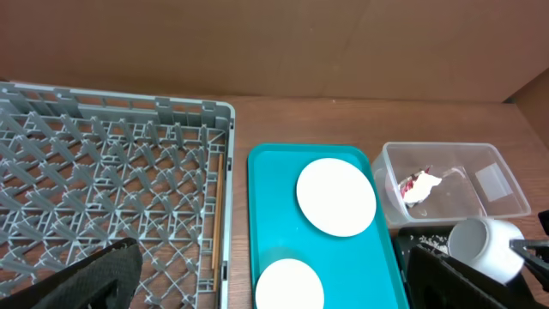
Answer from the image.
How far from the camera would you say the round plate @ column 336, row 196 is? Roughly 63.7 centimetres.
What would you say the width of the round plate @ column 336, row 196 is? I'd estimate 18.6 centimetres.
